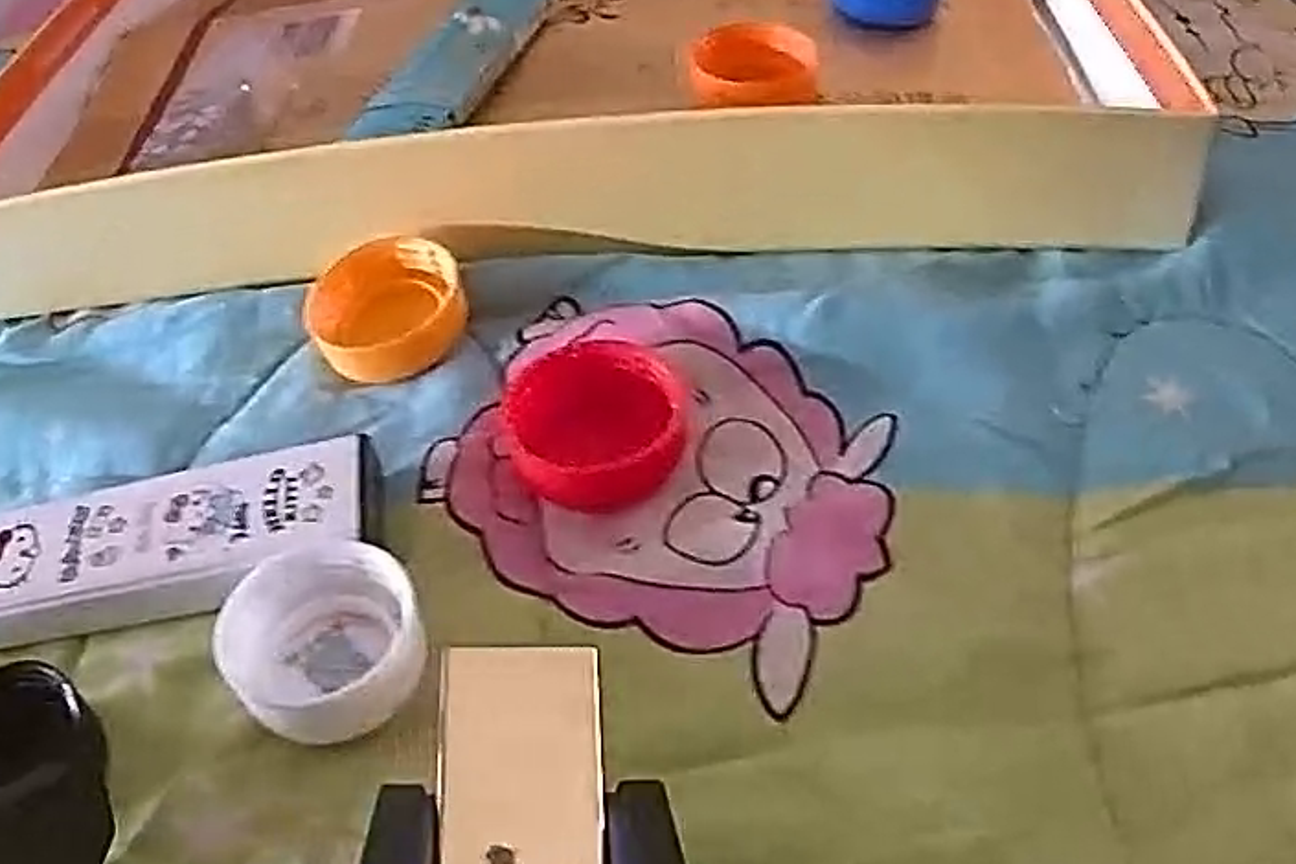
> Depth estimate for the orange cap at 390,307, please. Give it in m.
0.220 meters from the camera.
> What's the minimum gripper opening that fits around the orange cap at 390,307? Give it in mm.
It measures about 31 millimeters.
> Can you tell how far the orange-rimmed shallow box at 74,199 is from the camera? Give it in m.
The depth is 0.221 meters.
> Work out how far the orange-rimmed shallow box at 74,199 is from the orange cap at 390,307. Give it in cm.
They're about 7.5 centimeters apart.
